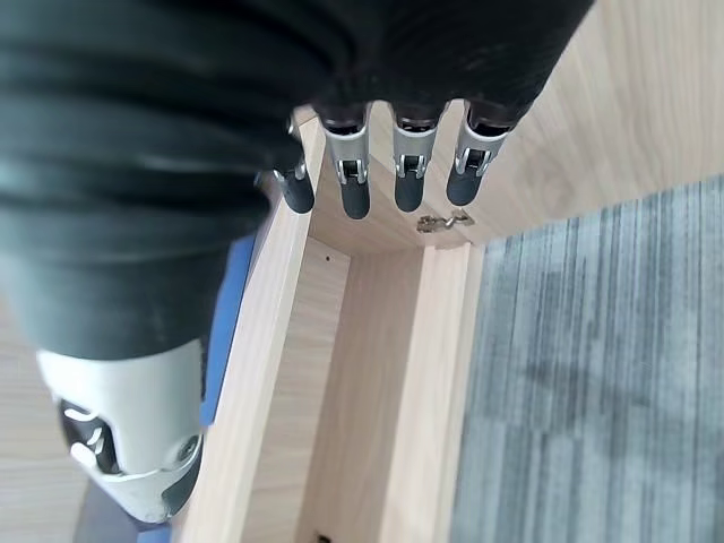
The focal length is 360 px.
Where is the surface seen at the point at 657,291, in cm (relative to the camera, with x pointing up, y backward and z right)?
(-0.3, -51.5, 45.3)

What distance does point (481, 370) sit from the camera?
2.149 feet

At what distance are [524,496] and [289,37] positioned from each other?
27.37 inches

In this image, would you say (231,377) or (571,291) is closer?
(231,377)

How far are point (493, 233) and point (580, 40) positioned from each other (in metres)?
0.37

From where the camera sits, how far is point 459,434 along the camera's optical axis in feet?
2.06

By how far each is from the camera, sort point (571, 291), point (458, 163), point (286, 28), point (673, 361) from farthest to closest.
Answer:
point (571, 291), point (673, 361), point (458, 163), point (286, 28)

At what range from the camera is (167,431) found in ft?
0.24

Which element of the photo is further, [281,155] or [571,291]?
[571,291]

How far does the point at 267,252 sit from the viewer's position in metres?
0.43

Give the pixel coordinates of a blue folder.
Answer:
(232, 306)

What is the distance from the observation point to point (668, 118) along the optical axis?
1.283 feet

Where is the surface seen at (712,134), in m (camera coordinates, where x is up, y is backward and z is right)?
(0.183, -0.409, 0.431)

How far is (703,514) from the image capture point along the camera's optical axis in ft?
1.41

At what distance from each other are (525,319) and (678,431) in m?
0.24

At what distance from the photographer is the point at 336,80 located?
0.07 metres

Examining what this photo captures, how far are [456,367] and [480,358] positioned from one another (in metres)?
0.06

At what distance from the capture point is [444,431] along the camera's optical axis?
620 mm
